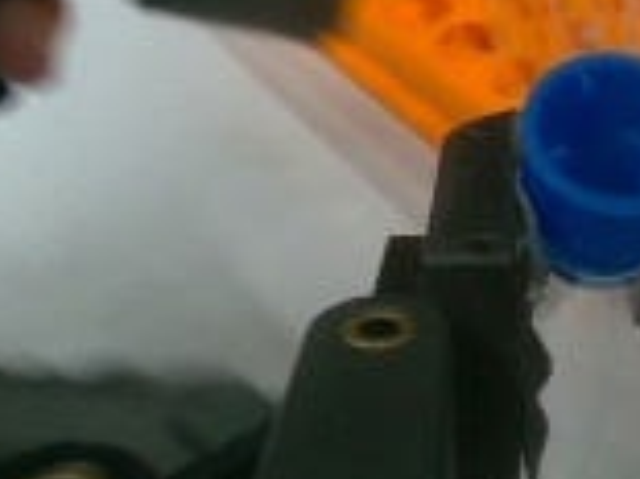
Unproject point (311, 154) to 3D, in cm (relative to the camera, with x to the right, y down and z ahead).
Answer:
(-0.2, -2.9, 30.9)

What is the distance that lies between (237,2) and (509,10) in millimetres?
78

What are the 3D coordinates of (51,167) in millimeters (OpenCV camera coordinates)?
(-92, -27, 340)

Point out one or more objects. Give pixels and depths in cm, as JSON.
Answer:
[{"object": "blue-capped tube", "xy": [617, 158], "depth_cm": 9.1}]

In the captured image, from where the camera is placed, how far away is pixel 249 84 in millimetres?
339

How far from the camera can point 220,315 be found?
27.9 centimetres

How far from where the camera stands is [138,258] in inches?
11.90

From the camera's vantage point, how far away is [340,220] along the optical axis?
28.8 cm

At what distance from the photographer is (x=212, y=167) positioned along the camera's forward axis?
1.044 feet

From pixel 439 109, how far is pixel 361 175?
45 millimetres

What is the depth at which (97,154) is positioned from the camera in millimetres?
337

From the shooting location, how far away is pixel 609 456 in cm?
22.0

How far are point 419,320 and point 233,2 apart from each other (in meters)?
0.111

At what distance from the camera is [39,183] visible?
0.335 metres

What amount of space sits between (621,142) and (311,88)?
0.246 meters
